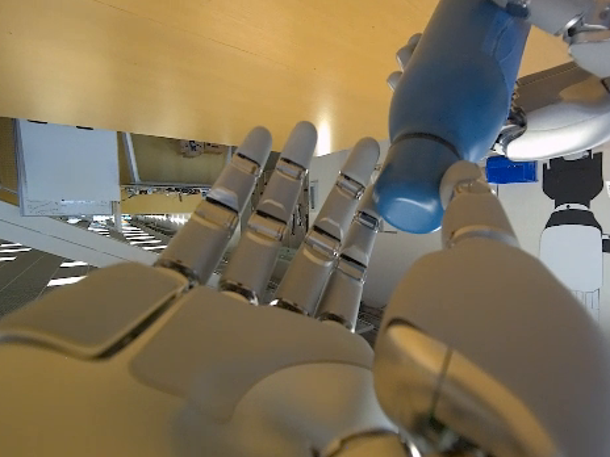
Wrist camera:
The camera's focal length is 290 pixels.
<question>Tell me whether the spot at pixel (155, 70) is closer to the camera than the bottle at (456, 87).</question>
<answer>No</answer>
<question>Tell me whether the spot at pixel (41, 53) is closer to the camera than the spot at pixel (360, 96).</question>
<answer>Yes</answer>
<question>Tell me whether the spot at pixel (154, 29) is closer to the camera than the spot at pixel (287, 59).</question>
<answer>Yes</answer>
<question>quick q: the spot at pixel (1, 28) under 29 cm from the cam?</question>
<answer>No</answer>
<question>Estimate how far the bottle at (456, 87) lies from the spot at pixel (155, 70) in the physical scene. In centimetres, please.</question>
<answer>100.8 cm</answer>
<question>is the camera less than 40 cm away from the spot at pixel (266, 38)</question>
<answer>No</answer>
<question>Give the 3D distance separating the spot at pixel (1, 28) and the spot at pixel (41, 53). In centimetres, please.</question>
<answer>11.2 cm</answer>
